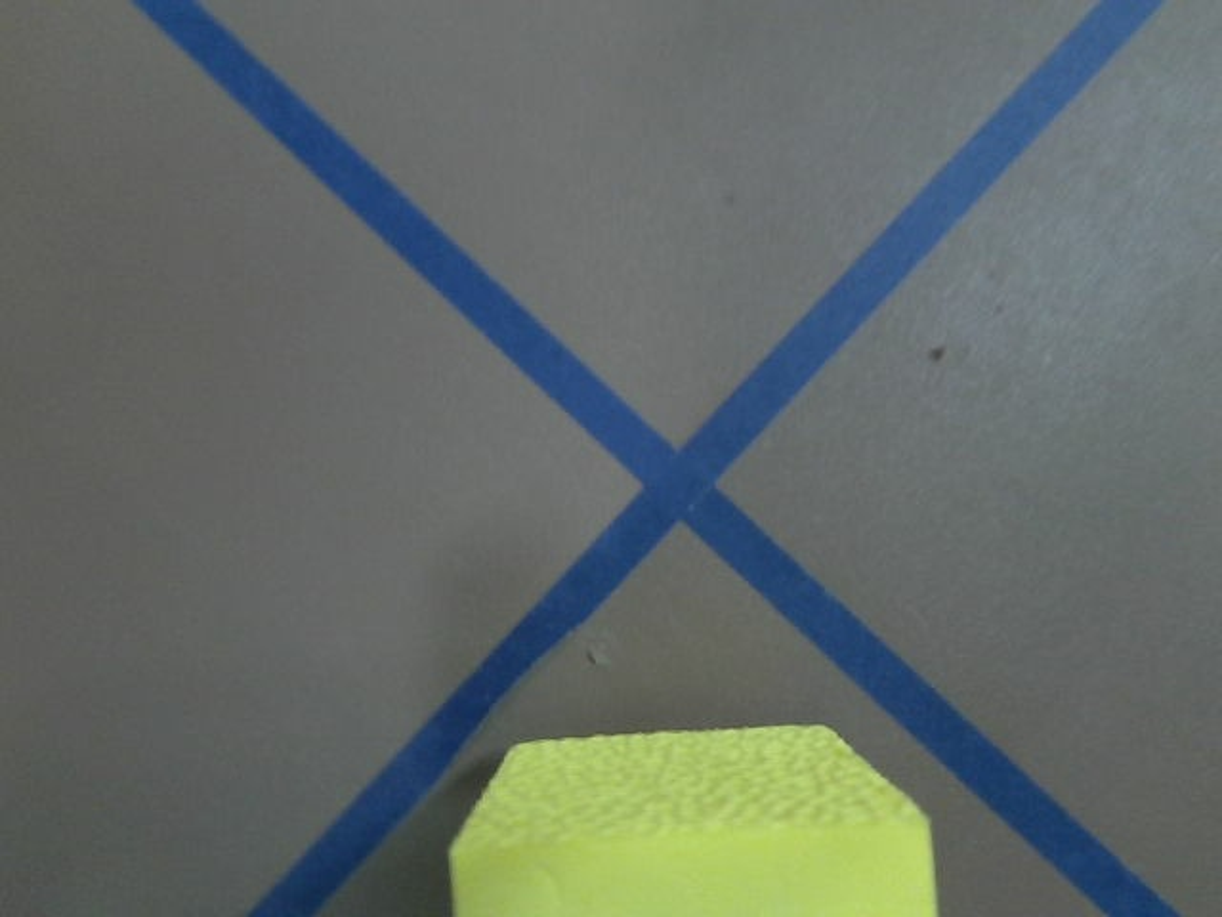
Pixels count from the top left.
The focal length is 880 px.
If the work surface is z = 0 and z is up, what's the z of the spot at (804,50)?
approx. 0.0cm

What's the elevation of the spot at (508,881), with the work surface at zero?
approx. 7.2cm

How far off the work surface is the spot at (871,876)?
approx. 7.1cm

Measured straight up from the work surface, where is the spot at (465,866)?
approx. 7.1cm

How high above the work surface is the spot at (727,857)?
approx. 7.1cm

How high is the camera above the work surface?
approx. 18.4cm

